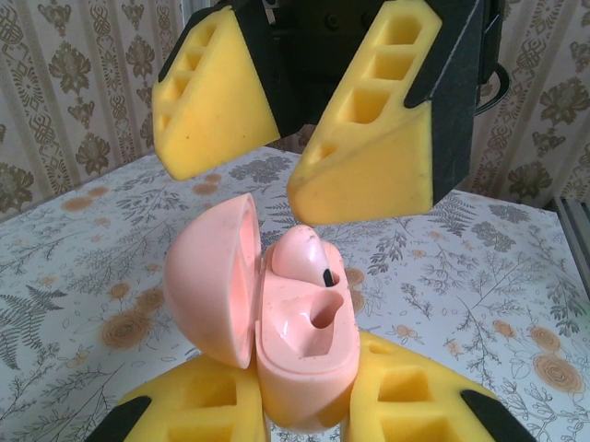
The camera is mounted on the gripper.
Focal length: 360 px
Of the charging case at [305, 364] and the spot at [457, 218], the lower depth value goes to the charging case at [305, 364].
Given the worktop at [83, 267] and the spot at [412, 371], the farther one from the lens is the worktop at [83, 267].
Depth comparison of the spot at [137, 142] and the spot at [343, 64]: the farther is the spot at [137, 142].
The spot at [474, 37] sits 3.4 inches from the camera.
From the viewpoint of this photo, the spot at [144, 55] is 25.7 inches away.
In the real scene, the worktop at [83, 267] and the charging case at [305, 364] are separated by 16.5 inches, point to point.
